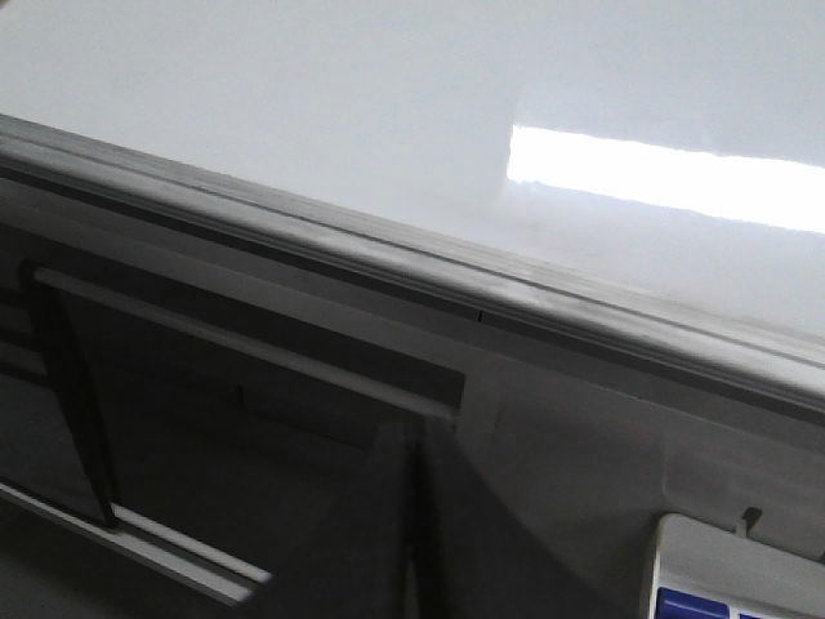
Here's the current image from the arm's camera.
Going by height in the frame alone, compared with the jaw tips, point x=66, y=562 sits lower.
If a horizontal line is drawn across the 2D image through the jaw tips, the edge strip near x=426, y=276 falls above it.
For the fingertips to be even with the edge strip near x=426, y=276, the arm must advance 122 mm.
